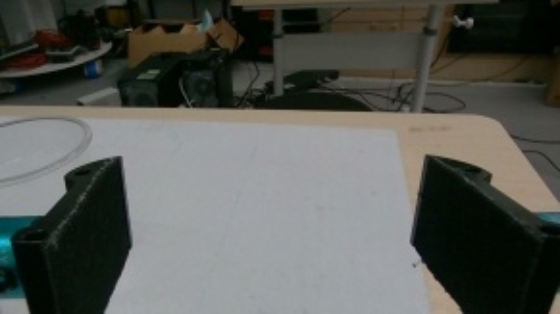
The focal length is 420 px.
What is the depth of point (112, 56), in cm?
308.3
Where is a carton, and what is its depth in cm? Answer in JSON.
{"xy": [160, 37], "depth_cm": 250.9}
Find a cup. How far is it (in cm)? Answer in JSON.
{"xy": [2, 166], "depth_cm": 22.0}
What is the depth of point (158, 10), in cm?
323.0
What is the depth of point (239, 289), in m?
0.241
